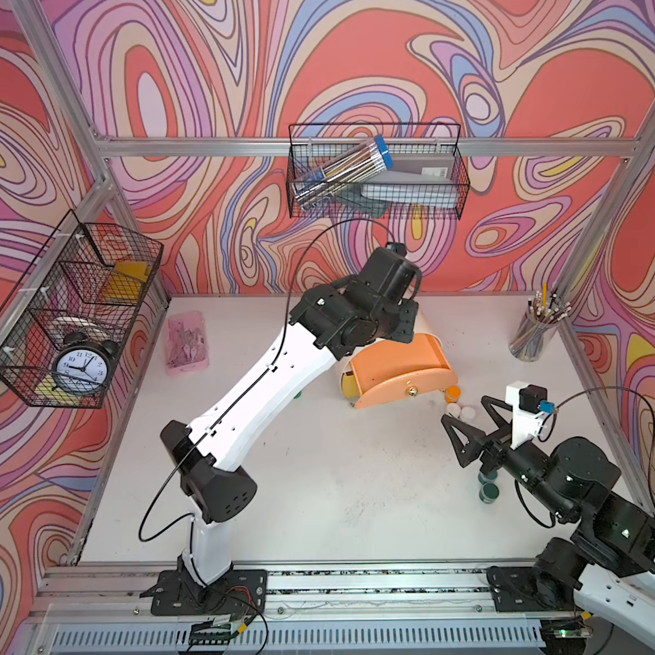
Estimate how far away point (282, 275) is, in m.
1.210
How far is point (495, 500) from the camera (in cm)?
84.1
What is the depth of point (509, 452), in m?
0.604
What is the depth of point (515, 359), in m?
1.082
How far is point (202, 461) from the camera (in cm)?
44.3
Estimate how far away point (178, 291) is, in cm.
124.8
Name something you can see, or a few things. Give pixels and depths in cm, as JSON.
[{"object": "pencil holder cup", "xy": [544, 311], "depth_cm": 96.8}, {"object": "pink plastic case", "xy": [185, 345], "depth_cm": 109.1}]
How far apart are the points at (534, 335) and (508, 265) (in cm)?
27.5
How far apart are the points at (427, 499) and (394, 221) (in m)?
0.679
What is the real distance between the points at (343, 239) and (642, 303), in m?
0.722
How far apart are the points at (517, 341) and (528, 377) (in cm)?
9.4
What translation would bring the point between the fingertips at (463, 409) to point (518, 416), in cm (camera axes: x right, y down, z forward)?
4.7, -0.9, -10.5
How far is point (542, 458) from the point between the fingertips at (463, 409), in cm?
14.0
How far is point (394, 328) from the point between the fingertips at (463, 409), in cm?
19.7
